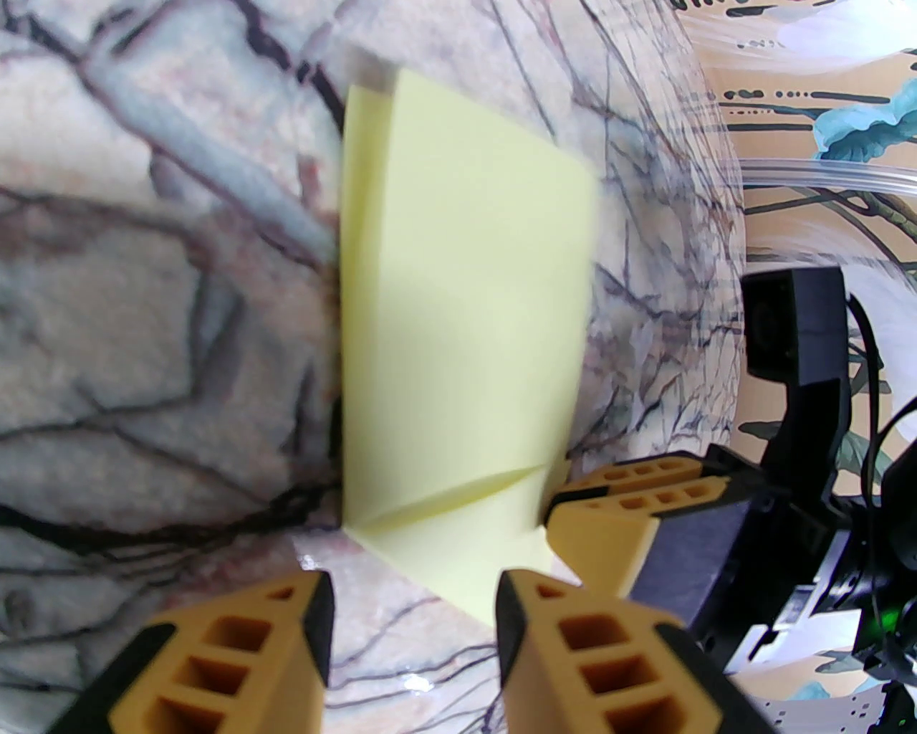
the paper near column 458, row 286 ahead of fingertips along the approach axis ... 5 cm
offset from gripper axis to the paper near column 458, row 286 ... 2 cm to the right, 4 cm up
